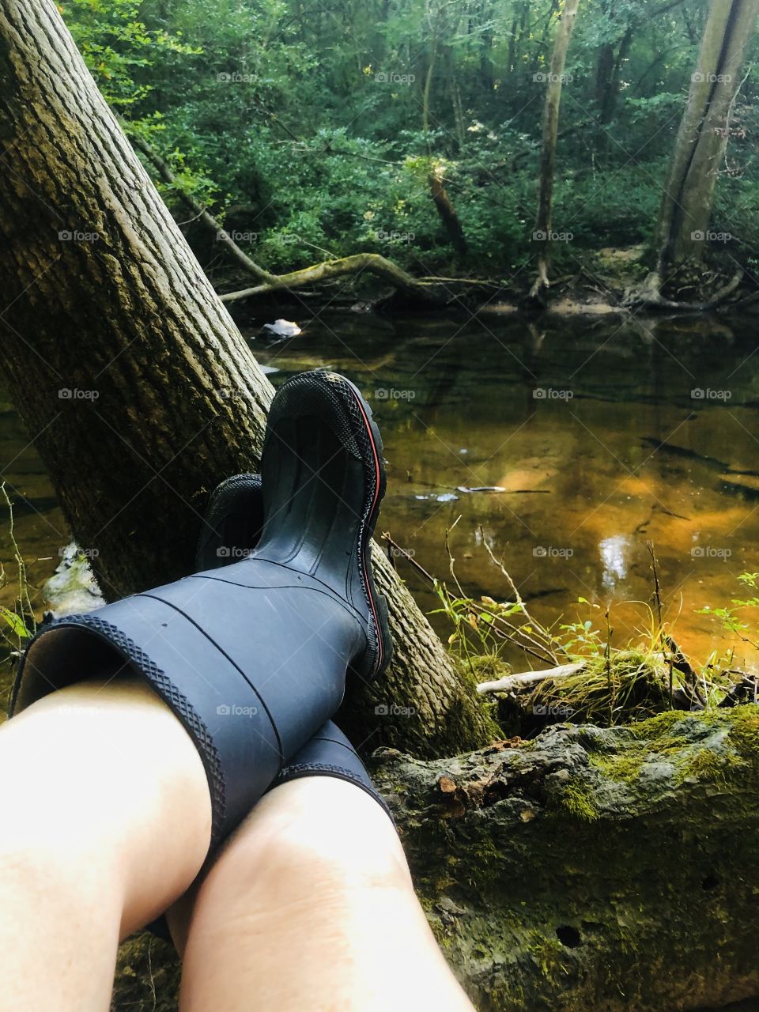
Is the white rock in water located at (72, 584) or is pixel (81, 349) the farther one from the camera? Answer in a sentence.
Depth comparison of the white rock in water located at (72, 584) and pixel (81, 349): the farther is the white rock in water located at (72, 584).
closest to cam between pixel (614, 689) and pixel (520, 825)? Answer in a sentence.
Between pixel (520, 825) and pixel (614, 689), the nearer to the camera turns out to be pixel (520, 825).
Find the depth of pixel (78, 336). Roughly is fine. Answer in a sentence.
The z-distance from the camera to pixel (78, 336) is 1.4 metres.
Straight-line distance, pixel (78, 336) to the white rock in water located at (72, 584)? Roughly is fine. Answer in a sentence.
distance from pixel (78, 336) to the white rock in water located at (72, 584) is roughly 1.1 metres
